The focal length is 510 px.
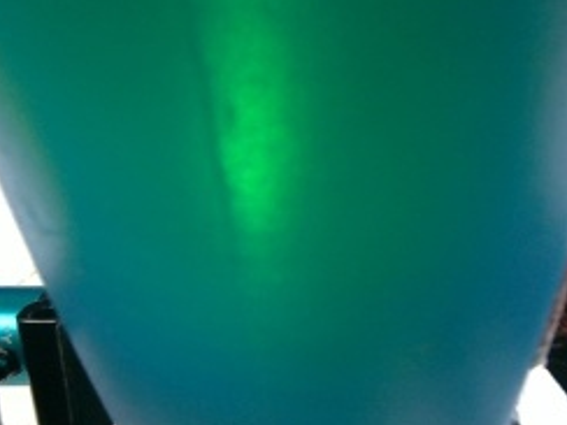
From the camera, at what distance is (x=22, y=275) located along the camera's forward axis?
20.2cm

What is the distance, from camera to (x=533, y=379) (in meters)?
0.156

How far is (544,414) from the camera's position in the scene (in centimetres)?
14.7

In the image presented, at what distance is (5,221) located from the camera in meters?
0.228
